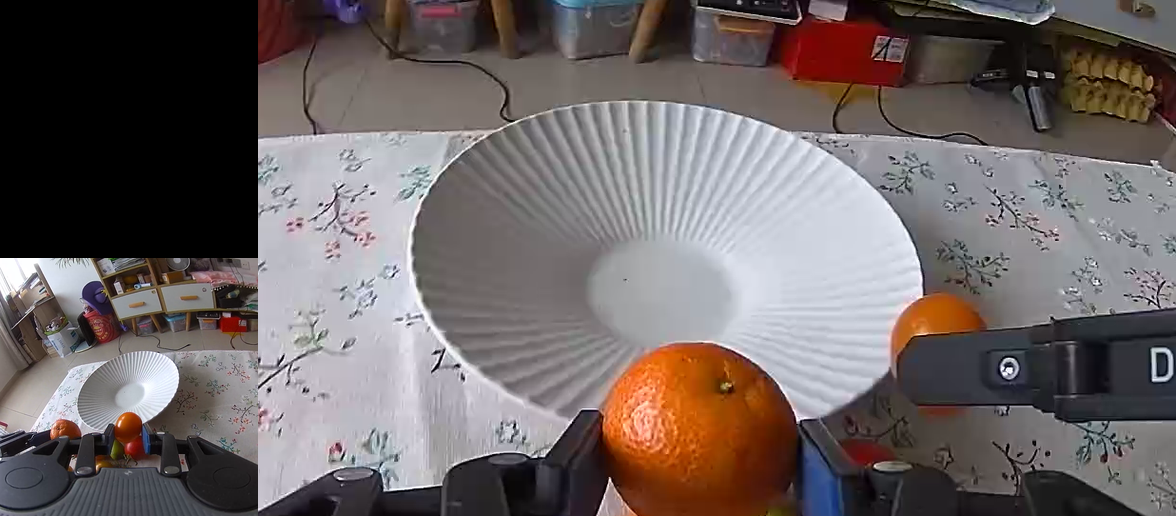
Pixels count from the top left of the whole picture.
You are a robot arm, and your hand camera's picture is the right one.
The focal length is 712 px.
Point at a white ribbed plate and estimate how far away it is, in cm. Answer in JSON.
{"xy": [664, 226], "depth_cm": 33.5}
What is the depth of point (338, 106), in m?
0.995
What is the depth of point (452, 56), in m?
1.142
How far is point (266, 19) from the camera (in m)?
1.029
